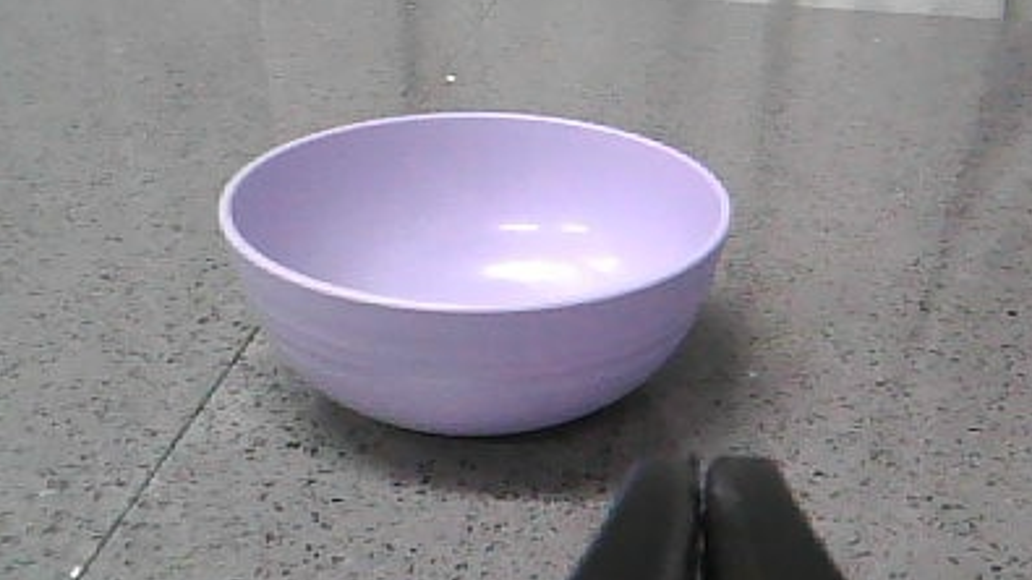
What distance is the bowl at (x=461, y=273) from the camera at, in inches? About 15.4 inches
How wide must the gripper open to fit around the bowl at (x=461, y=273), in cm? About 11.2 centimeters
